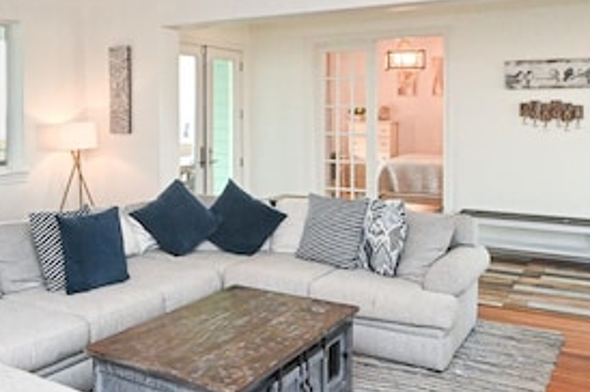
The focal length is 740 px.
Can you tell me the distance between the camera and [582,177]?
7793 millimetres

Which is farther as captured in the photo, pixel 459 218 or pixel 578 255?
pixel 578 255

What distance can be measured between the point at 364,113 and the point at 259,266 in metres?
4.31

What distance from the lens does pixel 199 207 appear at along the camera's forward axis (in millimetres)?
5229

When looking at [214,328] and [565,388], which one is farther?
[565,388]

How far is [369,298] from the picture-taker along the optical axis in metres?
4.40

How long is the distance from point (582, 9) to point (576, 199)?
1.80m

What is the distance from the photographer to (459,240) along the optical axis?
16.3 feet

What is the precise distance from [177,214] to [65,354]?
1885 mm

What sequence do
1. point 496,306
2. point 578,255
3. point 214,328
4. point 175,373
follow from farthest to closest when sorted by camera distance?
point 578,255 → point 496,306 → point 214,328 → point 175,373

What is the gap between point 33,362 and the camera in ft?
10.4

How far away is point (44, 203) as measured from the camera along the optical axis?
6.69 metres

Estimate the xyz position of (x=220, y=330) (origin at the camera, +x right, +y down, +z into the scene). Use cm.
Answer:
(-35, 62, 340)

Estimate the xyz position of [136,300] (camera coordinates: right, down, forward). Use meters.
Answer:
(-0.86, 0.57, 3.93)

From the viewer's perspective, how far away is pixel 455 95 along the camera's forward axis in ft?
27.0

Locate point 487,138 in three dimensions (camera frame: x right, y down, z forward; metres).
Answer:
(1.91, -0.58, 8.13)

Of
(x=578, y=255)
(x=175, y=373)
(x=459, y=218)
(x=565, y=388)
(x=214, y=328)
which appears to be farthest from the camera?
(x=578, y=255)

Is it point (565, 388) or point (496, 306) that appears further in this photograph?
point (496, 306)

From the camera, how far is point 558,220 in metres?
7.62

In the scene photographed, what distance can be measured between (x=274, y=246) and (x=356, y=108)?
3904 mm

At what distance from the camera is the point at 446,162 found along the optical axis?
832 centimetres

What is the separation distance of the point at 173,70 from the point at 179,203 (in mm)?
2054

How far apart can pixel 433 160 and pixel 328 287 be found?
16.9 feet
